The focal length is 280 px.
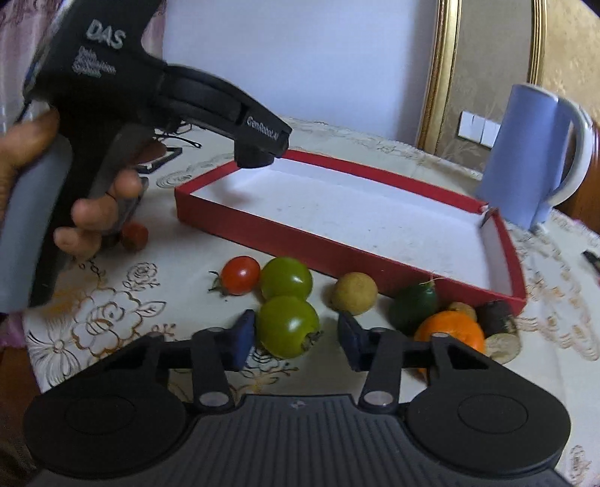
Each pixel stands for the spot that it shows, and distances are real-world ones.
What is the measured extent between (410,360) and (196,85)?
0.129 m

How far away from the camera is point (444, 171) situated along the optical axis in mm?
519

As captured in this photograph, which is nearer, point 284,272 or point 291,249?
point 284,272

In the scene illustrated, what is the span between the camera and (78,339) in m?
0.138

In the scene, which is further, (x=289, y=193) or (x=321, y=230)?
(x=289, y=193)

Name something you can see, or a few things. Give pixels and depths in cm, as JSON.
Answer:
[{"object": "tablecloth", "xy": [113, 300], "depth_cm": 17.0}, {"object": "red tomato", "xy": [240, 275], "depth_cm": 18.1}, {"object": "green tomato", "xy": [288, 326], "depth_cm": 14.0}]

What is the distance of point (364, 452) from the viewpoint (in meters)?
0.040

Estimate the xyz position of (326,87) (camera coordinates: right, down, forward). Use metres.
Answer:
(0.112, -0.625, 0.944)

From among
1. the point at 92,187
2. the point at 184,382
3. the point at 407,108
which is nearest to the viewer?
the point at 92,187

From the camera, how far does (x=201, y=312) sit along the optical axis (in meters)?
0.173

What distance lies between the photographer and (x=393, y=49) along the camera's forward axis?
78.0 centimetres

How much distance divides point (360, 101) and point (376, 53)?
0.208m

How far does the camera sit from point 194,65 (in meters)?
1.046

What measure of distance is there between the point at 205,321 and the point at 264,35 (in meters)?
1.175

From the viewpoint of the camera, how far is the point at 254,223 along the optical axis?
0.215 metres

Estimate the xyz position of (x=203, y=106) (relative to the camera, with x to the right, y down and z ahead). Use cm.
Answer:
(-3.7, -5.6, 9.5)

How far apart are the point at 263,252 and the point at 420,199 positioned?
0.723 feet

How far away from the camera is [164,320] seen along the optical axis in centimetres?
16.4
